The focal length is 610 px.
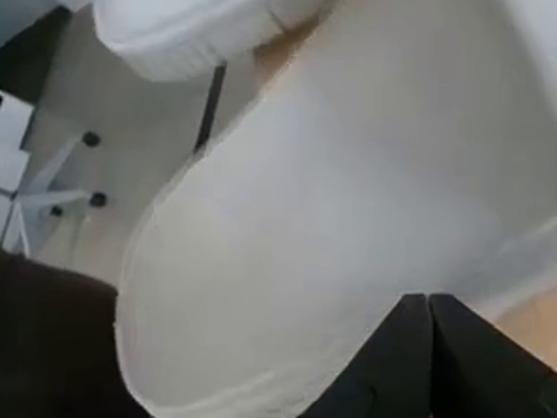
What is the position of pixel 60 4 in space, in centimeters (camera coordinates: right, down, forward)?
(-124.2, -119.1, 377.7)

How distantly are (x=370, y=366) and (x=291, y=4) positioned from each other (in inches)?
5.83

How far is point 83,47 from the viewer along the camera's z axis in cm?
340.6

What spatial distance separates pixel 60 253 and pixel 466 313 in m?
2.71

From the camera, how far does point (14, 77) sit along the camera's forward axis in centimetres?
396.1

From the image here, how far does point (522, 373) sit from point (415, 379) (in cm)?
1.3

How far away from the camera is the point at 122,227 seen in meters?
2.37

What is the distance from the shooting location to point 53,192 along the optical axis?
2760 mm

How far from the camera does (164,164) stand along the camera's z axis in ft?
7.68

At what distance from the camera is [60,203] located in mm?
2650

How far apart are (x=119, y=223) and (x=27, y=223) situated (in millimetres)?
572

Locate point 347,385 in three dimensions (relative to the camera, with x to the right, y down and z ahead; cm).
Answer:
(0.8, 2.0, 6.9)

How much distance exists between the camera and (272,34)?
0.21 metres

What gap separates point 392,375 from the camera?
0.07 metres

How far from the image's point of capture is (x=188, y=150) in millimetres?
2259

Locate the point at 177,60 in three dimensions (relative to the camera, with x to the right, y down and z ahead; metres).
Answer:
(-0.034, -0.052, 0.221)

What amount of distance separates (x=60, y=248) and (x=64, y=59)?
1338 millimetres
